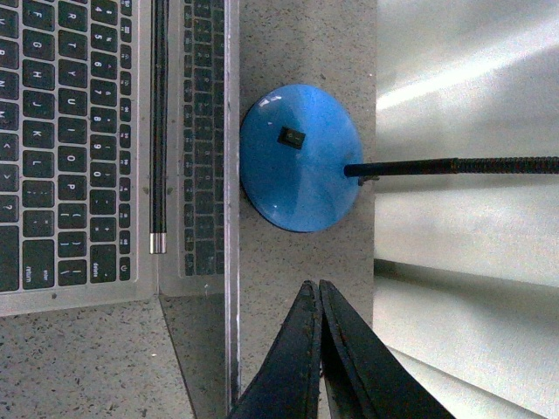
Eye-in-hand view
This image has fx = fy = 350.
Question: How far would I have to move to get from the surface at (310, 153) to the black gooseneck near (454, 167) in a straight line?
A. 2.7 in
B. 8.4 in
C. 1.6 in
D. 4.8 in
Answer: D

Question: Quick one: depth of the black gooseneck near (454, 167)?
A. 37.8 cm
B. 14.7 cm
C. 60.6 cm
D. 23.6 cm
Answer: D

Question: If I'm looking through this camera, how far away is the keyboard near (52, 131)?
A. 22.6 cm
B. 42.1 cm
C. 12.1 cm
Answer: A

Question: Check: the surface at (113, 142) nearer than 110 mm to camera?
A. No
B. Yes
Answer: A

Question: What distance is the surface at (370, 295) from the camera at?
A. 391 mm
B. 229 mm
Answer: A

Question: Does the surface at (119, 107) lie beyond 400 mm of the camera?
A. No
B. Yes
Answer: A

